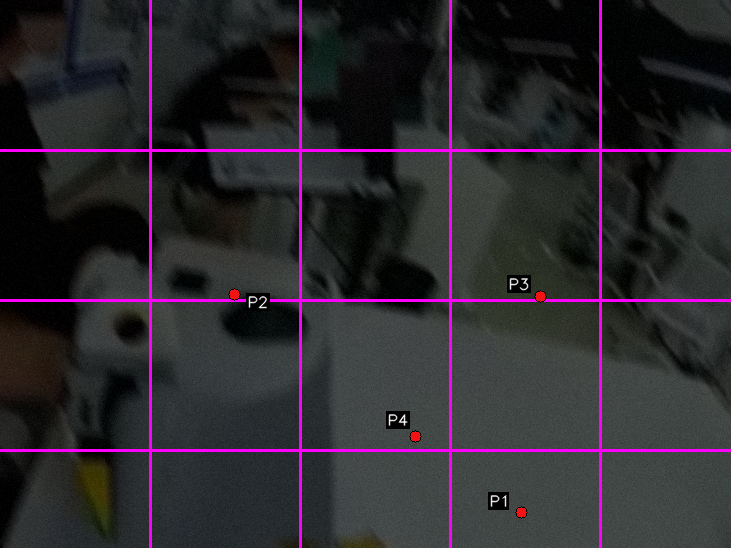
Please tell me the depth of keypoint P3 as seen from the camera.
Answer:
Approx. 3115 millimetres.
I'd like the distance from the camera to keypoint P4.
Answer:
Approx. 443 millimetres.
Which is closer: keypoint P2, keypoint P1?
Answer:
Keypoint P1.
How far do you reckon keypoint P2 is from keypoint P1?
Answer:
Approx. 440 millimetres.
